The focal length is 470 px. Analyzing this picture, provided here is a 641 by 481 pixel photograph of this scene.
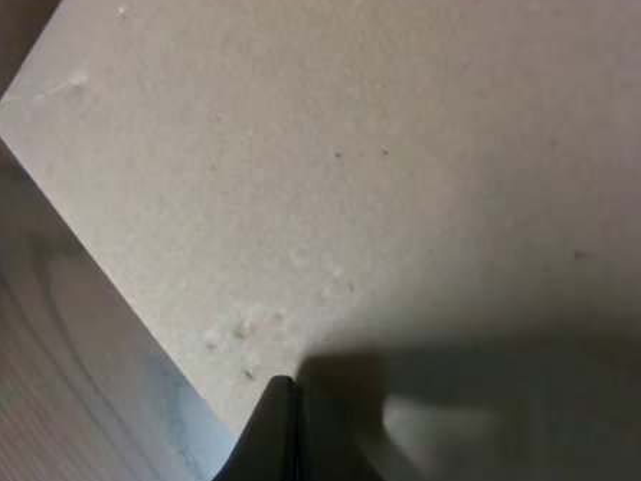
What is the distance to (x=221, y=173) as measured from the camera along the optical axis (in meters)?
0.10

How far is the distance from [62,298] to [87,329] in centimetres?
2.4

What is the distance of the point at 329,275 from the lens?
91 millimetres

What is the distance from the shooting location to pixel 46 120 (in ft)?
0.40

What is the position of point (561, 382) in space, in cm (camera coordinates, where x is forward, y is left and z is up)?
(7.7, -3.9, -2.3)

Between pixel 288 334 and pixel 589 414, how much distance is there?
0.05 meters

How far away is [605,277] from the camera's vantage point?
75 mm

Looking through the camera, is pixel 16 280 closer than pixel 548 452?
No

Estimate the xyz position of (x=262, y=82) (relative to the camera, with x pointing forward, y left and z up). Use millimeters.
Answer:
(98, 12, 33)

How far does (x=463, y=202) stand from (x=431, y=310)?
2.0cm

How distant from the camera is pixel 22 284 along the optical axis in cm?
26.4

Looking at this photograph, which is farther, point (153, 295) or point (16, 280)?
point (16, 280)

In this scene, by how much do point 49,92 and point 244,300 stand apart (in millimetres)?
80

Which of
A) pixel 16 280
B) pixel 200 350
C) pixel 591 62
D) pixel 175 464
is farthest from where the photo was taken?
pixel 16 280

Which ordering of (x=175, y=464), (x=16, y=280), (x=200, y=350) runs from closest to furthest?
(x=200, y=350)
(x=175, y=464)
(x=16, y=280)

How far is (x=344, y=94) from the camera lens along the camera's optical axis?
0.301 ft

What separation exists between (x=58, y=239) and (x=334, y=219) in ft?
0.73

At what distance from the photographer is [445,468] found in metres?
0.08

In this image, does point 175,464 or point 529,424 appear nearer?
point 529,424

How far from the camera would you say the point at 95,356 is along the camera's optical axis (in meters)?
0.24

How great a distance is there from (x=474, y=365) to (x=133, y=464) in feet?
0.72

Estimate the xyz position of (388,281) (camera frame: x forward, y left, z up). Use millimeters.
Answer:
(87, -12, -8)

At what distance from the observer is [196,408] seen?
22.3 centimetres
